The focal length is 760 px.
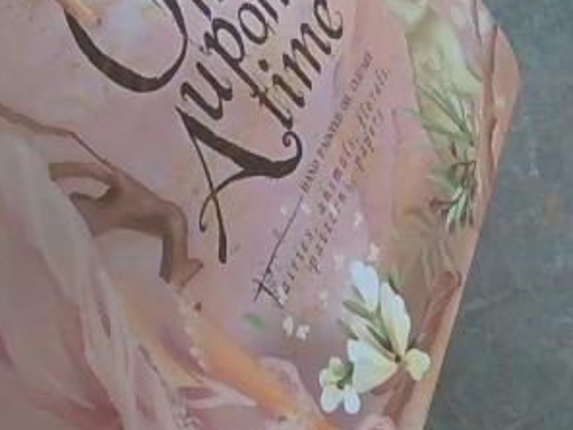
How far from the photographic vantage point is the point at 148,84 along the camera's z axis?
0.14 meters

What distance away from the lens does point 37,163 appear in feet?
0.40

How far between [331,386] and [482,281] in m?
0.23

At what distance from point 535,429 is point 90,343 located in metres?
0.31

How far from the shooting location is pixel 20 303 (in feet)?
0.38

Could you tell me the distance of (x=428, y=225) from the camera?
0.628ft

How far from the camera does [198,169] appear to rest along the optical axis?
14.6 cm

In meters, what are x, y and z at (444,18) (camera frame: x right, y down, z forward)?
(0.044, -0.055, 0.216)

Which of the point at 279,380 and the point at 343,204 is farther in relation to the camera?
the point at 343,204

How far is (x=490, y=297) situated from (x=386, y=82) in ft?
0.69

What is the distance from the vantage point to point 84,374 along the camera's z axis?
0.12 metres

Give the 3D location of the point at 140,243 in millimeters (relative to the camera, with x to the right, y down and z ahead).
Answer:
(-26, 5, 134)

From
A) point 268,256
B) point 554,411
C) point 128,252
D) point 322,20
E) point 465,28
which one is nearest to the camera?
point 128,252

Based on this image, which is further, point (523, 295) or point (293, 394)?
point (523, 295)

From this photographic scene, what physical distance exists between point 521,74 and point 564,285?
0.12 metres

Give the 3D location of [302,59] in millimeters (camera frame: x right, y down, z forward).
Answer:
(4, -34, 171)

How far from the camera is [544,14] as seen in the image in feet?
1.61

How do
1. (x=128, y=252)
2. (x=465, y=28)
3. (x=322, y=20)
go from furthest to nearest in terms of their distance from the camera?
(x=465, y=28)
(x=322, y=20)
(x=128, y=252)

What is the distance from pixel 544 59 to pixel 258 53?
362mm

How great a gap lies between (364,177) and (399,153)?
0.01 metres

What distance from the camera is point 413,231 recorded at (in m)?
0.19

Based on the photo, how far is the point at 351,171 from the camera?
0.576ft

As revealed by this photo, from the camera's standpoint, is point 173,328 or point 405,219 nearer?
point 173,328
